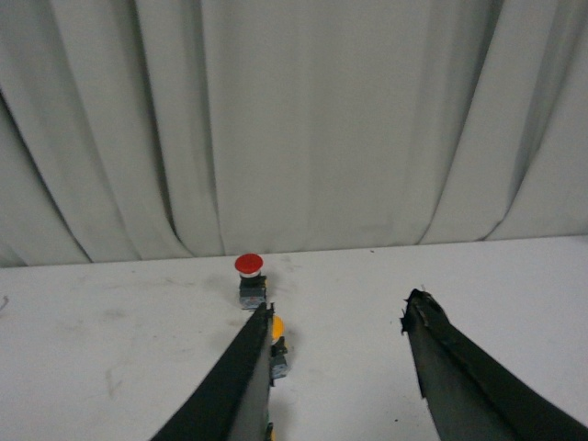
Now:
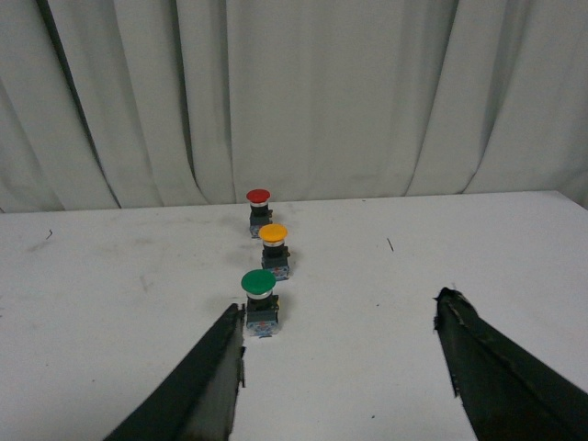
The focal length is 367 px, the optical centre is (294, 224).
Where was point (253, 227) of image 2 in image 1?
[243, 297]
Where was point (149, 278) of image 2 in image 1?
[117, 374]
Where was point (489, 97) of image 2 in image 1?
[524, 139]
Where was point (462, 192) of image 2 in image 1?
[485, 239]
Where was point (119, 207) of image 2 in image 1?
[90, 261]
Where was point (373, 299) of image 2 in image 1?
[391, 409]
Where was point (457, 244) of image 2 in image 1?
[487, 318]
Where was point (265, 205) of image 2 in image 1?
[258, 274]
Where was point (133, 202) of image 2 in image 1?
[106, 256]
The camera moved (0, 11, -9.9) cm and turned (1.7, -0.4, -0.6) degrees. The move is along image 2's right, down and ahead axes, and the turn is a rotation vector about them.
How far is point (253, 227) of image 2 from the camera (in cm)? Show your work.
Match in image 1: (243, 297)
Lens distortion: small
Without the rotation = (243, 297) rotated by (-1.7, 0.4, 0.6) degrees = (244, 308)
Disparity in y = 308 - 227 = 81 px
Pixels from centre = 308 - 224 = 84 px
Depth = (focal length * move down - pixels from centre * move ahead) / disparity = (367 * 11 - 84 * (-9.9)) / 81 = (4037 - (-831.6)) / 81 = 4868.6 / 81 = 60.1 cm
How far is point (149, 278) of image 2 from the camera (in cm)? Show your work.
Match in image 1: (117, 374)
Lens distortion: small
Without the rotation = (117, 374) rotated by (-1.7, 0.4, 0.6) degrees = (116, 384)
Disparity in y = 384 - 278 = 106 px
Pixels from centre = 384 - 224 = 160 px
Depth = (focal length * move down - pixels from centre * move ahead) / disparity = (367 * 11 - 160 * (-9.9)) / 106 = (4037 - (-1584)) / 106 = 5621 / 106 = 53.0 cm
